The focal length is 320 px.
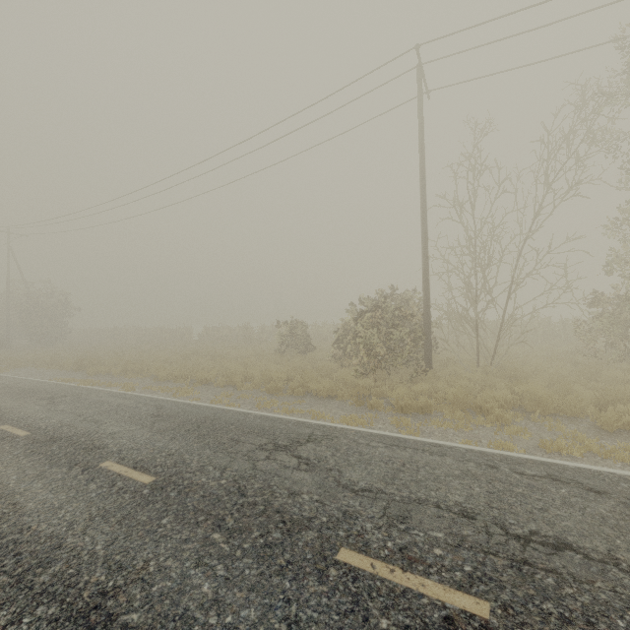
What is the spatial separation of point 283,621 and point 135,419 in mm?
7257

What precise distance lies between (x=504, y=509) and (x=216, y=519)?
12.7 ft

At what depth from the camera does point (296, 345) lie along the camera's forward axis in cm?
1955

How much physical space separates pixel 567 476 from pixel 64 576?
6.91 metres

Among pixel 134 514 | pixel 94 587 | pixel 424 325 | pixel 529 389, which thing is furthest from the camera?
pixel 424 325

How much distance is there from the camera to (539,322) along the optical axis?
18.1m

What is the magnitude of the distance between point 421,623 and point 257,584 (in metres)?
1.61

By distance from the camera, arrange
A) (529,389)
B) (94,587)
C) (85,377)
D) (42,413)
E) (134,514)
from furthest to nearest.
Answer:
(85,377)
(42,413)
(529,389)
(134,514)
(94,587)

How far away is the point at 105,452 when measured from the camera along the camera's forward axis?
6.52 meters

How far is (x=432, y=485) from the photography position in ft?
15.8

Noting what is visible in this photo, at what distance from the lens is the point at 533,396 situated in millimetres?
8289

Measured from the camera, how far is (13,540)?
4.10m

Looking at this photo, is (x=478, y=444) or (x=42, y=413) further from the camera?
(x=42, y=413)

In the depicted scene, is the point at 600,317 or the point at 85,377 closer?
the point at 600,317

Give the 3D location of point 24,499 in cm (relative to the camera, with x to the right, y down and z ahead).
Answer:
(-462, 293, 500)

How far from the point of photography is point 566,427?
7.18 metres

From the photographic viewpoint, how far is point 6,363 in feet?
67.6

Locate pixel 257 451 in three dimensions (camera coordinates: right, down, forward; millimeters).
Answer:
(-1143, 2705, 6250)

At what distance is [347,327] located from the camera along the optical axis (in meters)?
14.8

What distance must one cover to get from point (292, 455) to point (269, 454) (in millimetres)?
469

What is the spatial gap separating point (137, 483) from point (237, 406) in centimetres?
471

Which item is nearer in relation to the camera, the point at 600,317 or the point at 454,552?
the point at 454,552
